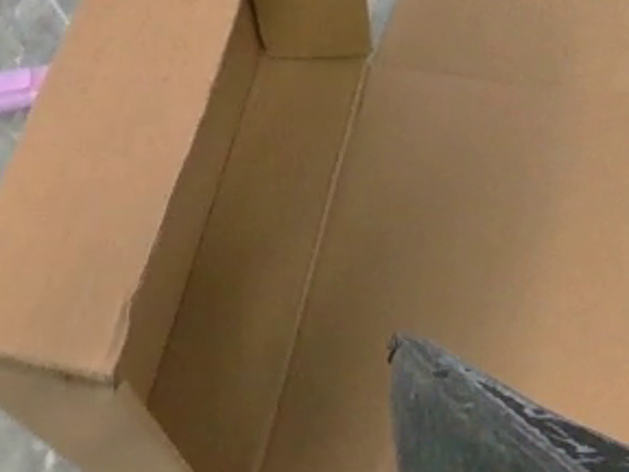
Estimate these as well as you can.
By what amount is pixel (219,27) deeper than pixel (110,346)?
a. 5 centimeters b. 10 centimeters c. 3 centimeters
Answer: a
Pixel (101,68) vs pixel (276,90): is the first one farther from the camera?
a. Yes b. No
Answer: b
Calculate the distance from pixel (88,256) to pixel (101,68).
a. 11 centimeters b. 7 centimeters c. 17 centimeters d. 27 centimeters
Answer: b
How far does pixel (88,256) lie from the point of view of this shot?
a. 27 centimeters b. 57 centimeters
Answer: a
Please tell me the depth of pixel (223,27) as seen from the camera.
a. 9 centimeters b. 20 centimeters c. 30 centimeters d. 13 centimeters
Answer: c
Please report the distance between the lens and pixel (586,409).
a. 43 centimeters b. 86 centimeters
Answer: a
